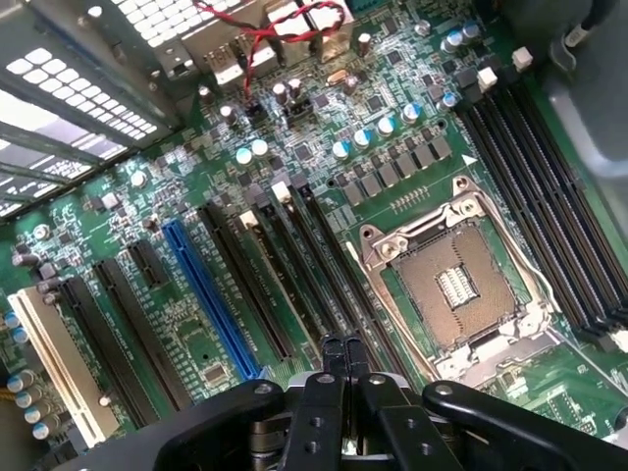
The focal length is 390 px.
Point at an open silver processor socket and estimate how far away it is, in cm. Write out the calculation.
Position in the image: (452, 279)
Edges: (421, 217), (505, 362)
Apparent span = √((505 - 421)² + (362 - 217)²) = 168 px
Actual span ≈ 8.5 cm
Distance from the camera = focal length × actual span / apparent span = 390 × 8.5 / 168 = 19.7 cm
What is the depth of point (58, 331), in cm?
19.5
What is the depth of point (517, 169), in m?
0.20
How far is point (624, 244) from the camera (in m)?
0.20
